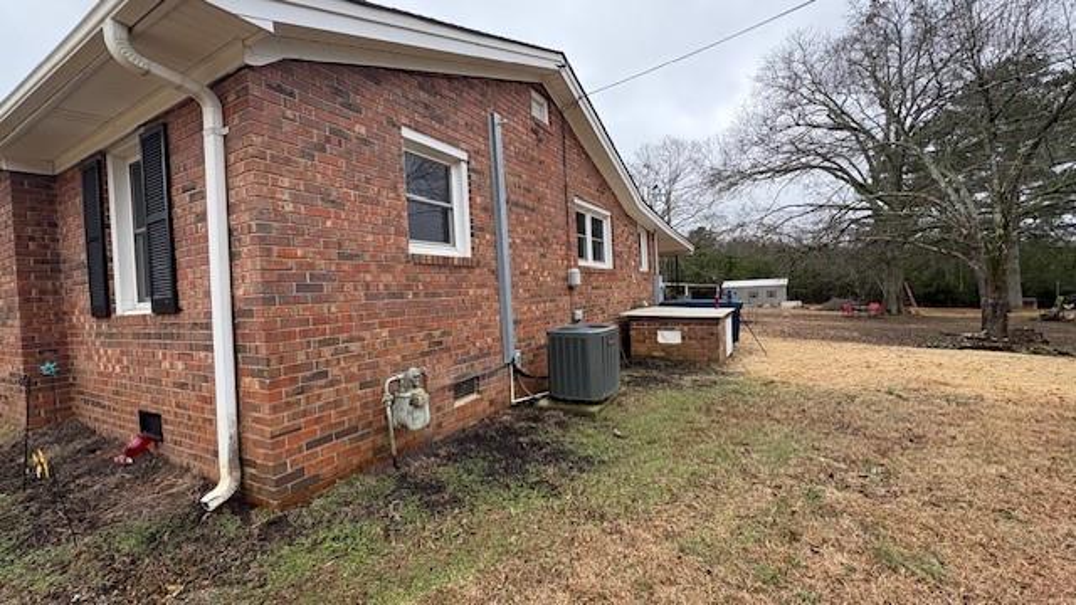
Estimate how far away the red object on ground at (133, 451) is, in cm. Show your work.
Opposite edges: (151, 435), (122, 465)
Real size ~ 32.4 cm
Size in the image = sqrt((151 - 122)**2 + (465 - 435)**2) = 42 px
Focal length ~ 470 px
Depth = focal length * real size / size in the image = 470 * 32.4 / 42 = 362.6 cm
